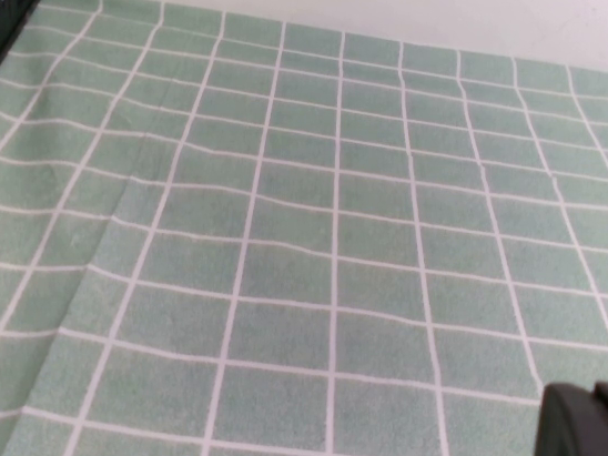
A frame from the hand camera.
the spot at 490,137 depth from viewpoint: 0.532 meters
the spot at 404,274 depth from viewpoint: 0.394 meters
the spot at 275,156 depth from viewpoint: 0.463 meters
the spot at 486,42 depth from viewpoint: 0.651 meters
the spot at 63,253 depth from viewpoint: 0.361 meters
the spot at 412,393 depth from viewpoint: 0.329 meters
